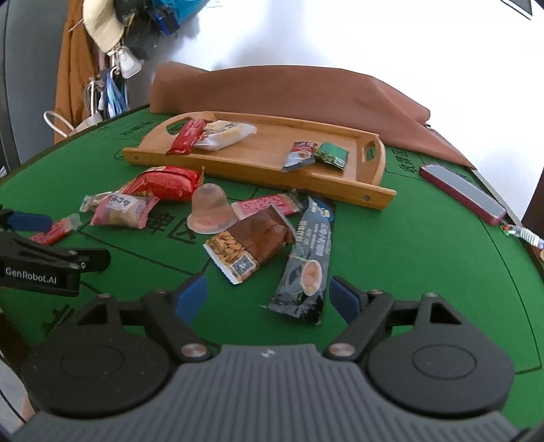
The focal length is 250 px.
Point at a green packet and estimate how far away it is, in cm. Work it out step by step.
Location: (331, 154)
Endpoints: (317, 148), (347, 161)
Apparent size = √((347 − 317)² + (161 − 148)²) = 33 px
True size ≈ 4.5 cm
Depth = focal length × true size / apparent size = 250 × 4.5 / 33 = 34.1 cm
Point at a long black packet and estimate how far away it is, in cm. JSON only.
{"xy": [305, 268], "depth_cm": 18.3}
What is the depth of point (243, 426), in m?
0.03
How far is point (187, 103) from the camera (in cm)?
58.9
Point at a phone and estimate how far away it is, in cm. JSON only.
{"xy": [462, 193], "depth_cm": 29.9}
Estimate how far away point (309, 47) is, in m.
0.84
